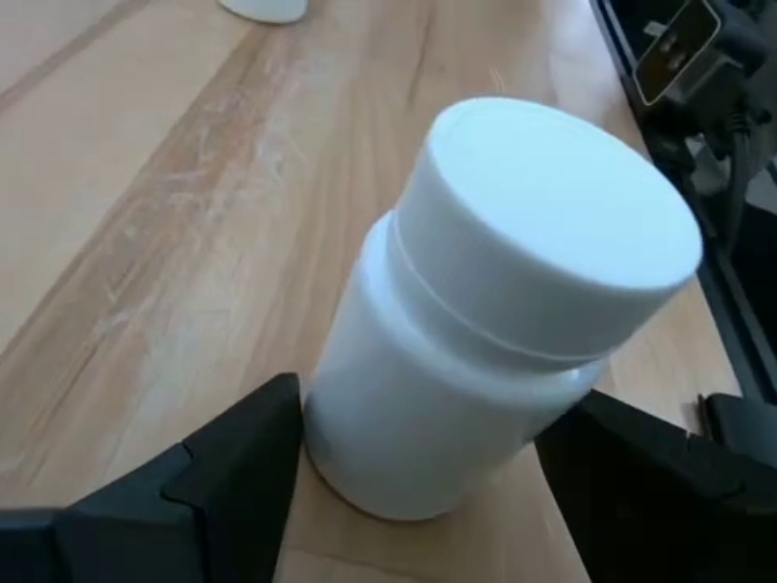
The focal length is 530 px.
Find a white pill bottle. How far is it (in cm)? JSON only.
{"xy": [531, 250], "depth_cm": 5.6}
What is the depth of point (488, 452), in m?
0.080
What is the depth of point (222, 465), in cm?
6.8
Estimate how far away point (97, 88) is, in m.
0.158
